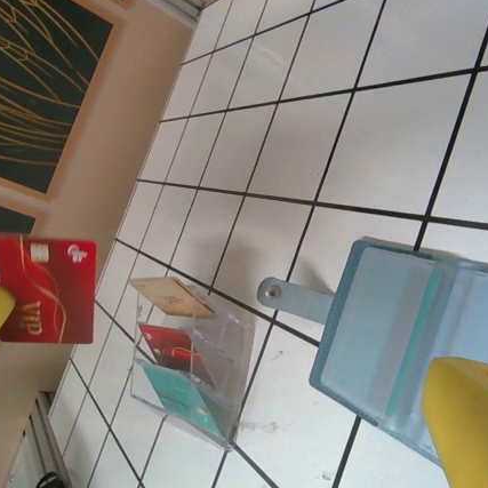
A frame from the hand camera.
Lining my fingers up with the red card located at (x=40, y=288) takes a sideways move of 3.1 in left.
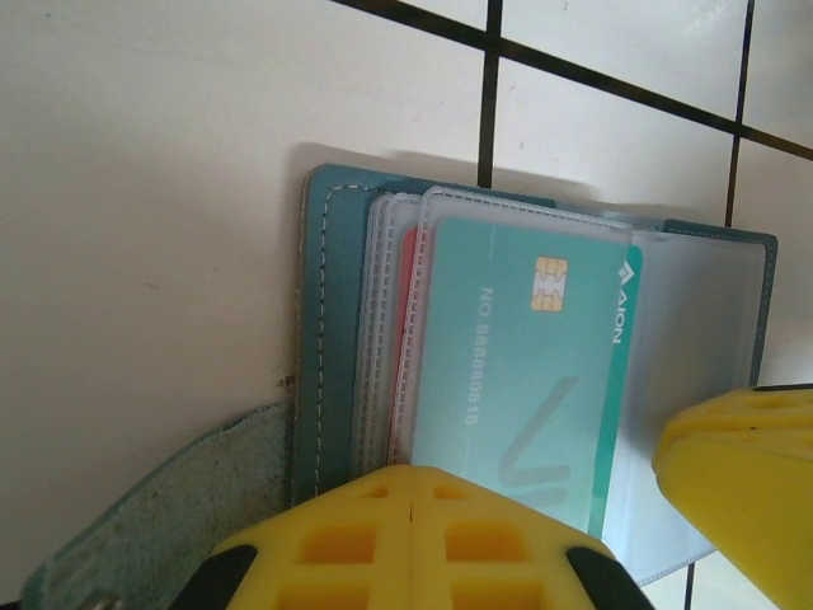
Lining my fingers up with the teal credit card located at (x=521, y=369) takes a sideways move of 0.9 in right.
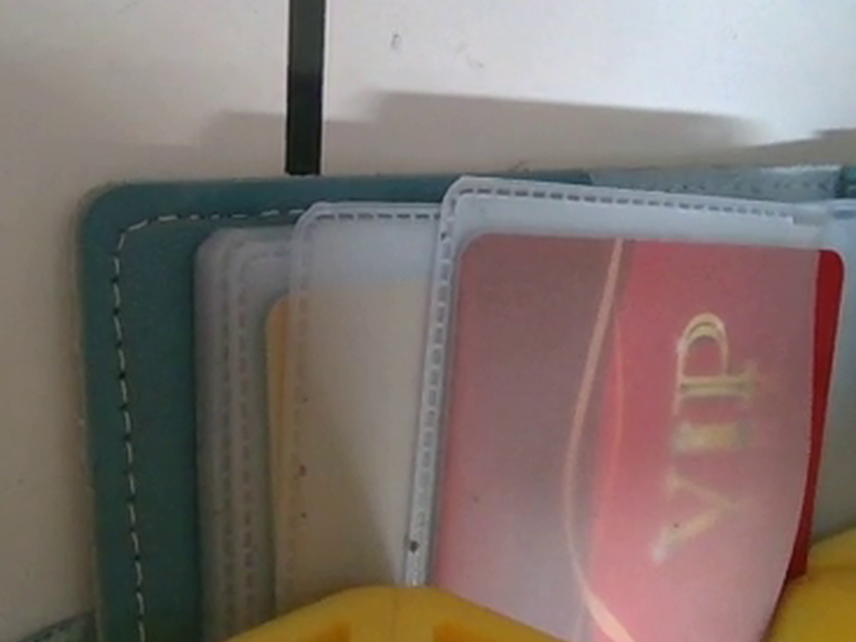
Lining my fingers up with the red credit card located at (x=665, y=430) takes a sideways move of 1.2 in right.
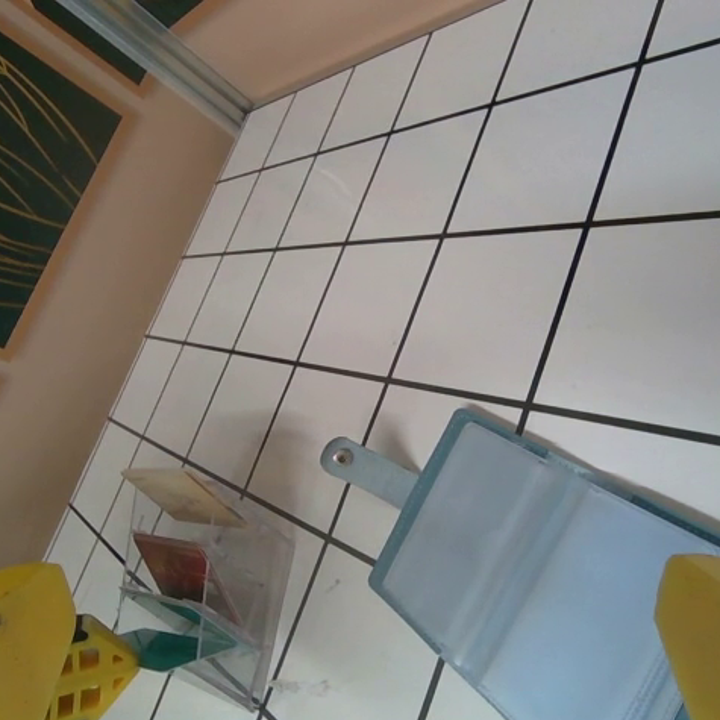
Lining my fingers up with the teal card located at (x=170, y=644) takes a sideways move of 4.0 in left.
